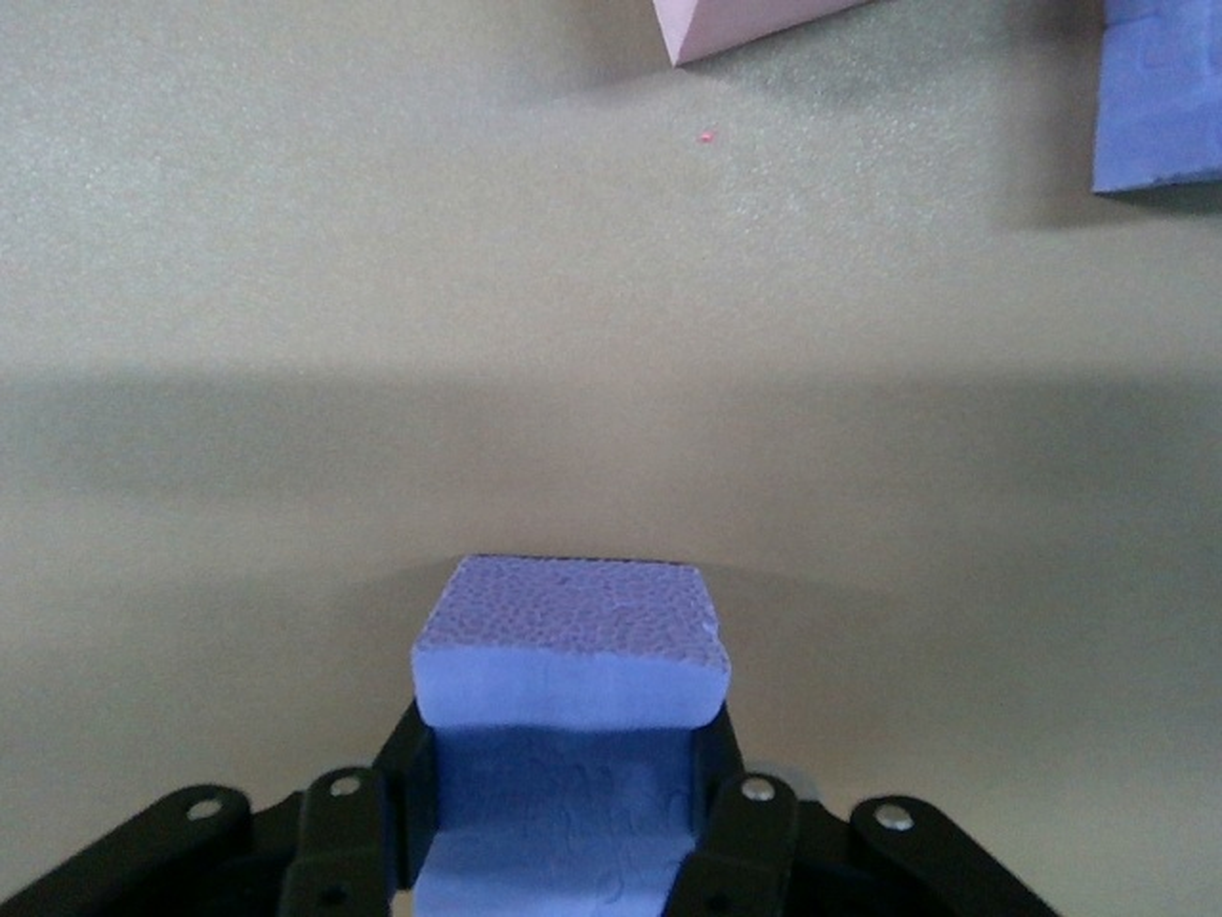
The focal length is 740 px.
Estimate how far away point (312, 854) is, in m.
0.095
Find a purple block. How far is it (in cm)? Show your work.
Pixel: (531, 640)
Edge pixels: (417, 642), (720, 646)
Span in the image = sqrt((720 - 417)**2 + (646 - 642)**2) = 303 px
Physical span ~ 5.5 cm
Depth = focal length * physical span / span in the image = 740 * 5.5 / 303 = 13.4 cm
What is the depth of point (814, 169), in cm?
17.0
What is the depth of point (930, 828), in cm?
10.4
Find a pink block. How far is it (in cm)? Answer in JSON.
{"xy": [707, 37], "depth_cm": 15.0}
